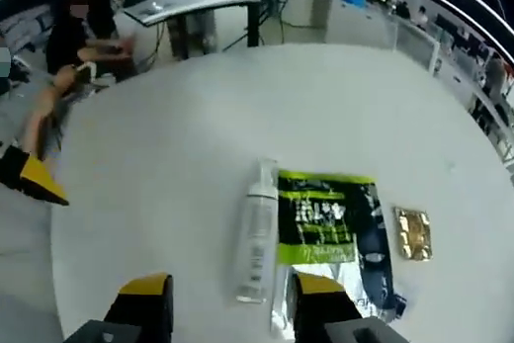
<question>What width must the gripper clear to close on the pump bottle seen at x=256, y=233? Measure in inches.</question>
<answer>1.1 in</answer>
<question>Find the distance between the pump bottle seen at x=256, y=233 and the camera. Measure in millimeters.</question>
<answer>153 mm</answer>
